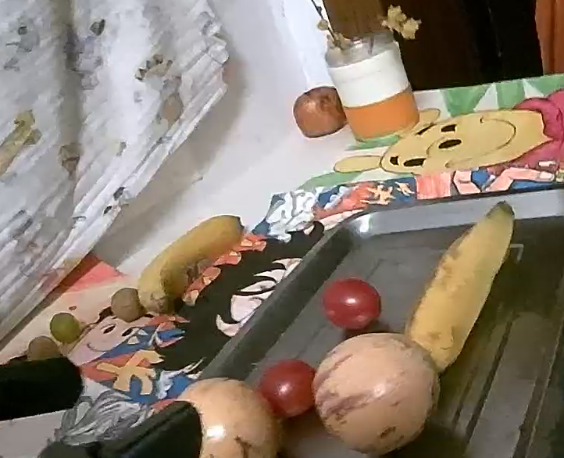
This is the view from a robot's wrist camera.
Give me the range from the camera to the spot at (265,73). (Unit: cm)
Looks like 73.1 centimeters.

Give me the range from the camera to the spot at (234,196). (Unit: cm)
Looks like 63.7 centimeters.

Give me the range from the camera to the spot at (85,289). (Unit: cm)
Looks like 53.3 centimeters.

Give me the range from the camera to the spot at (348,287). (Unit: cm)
Looks like 32.5 centimeters.

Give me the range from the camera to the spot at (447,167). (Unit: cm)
Looks like 49.3 centimeters.

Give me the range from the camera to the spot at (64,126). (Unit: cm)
Looks like 50.8 centimeters.

